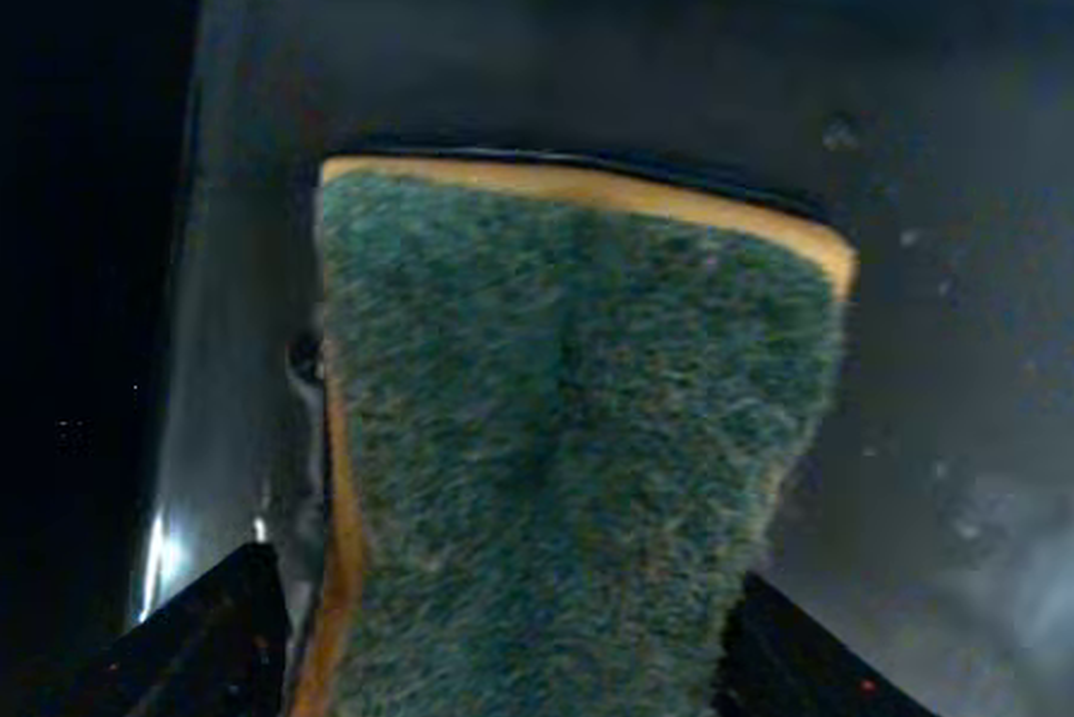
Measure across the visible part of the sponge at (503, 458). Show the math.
True size ≈ 4.6 cm
Opposite edges: (331, 448), (783, 476)
Apparent size = √((783 − 331)² + (476 − 448)²) = 453 px
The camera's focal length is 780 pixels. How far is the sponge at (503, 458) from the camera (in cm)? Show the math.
Depth = focal length × true size / apparent size = 780 × 4.6 / 453 = 7.9 cm
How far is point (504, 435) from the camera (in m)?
0.08
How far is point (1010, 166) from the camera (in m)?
0.10
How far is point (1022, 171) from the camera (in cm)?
9.8
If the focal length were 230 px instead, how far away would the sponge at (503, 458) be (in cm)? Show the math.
Depth = focal length × true size / apparent size = 230 × 4.6 / 453 = 2.3 cm
